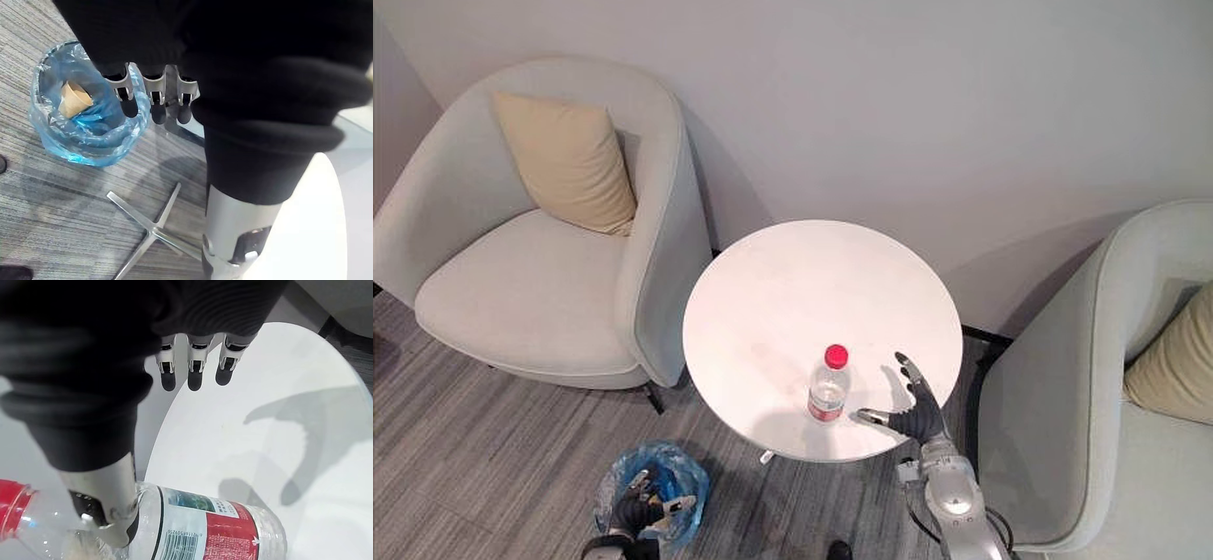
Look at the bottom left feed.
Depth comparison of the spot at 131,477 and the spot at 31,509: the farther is the spot at 31,509.
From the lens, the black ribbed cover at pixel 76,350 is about 1.6 inches away.
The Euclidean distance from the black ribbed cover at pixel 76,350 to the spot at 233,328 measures 2.2 inches.
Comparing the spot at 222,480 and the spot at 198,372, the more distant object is the spot at 222,480.
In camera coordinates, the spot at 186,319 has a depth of 2.2 inches.
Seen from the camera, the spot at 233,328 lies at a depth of 2.7 inches.
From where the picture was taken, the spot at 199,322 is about 2.4 inches away.
